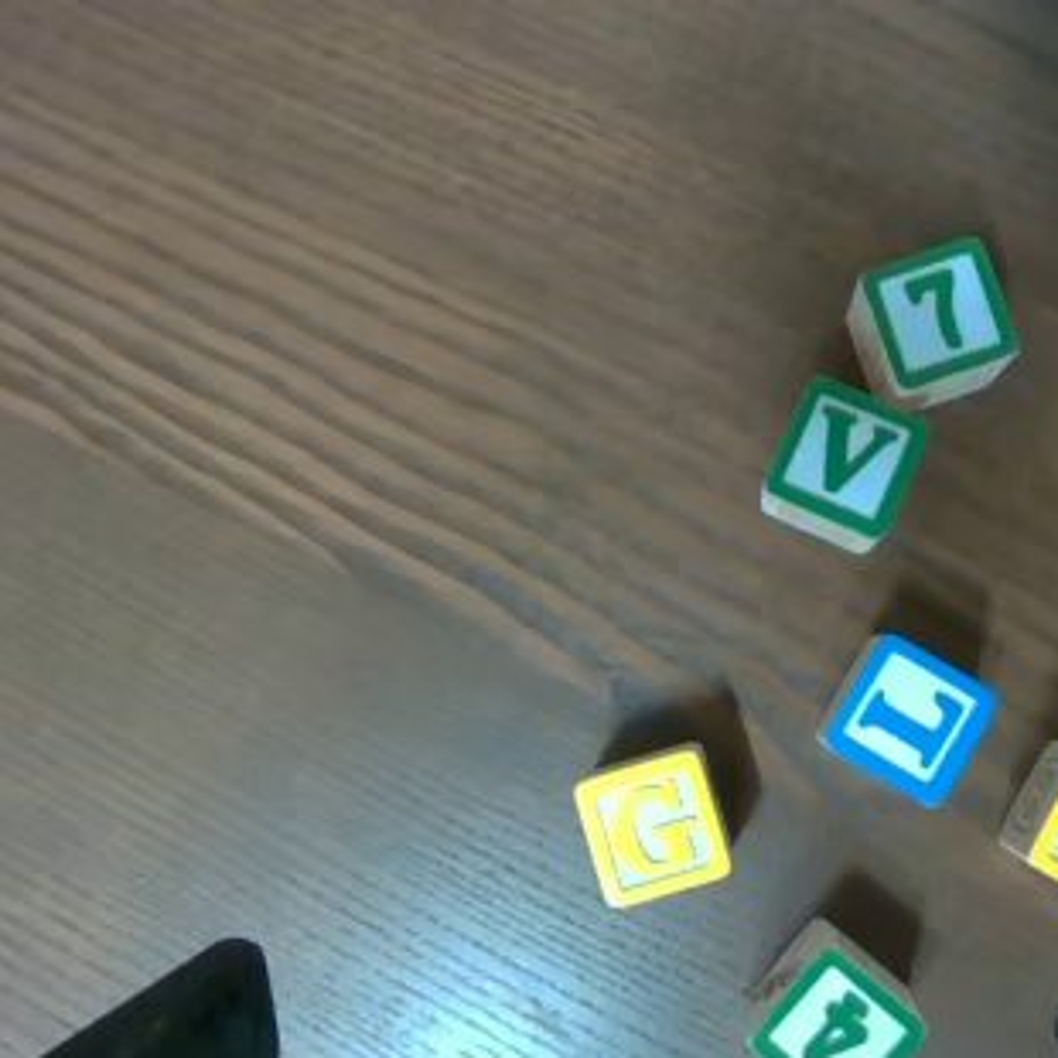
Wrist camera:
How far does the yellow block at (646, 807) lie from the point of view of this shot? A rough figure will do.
25 centimetres
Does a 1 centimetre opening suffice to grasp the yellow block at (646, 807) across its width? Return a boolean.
false
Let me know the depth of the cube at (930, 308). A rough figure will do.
26 centimetres
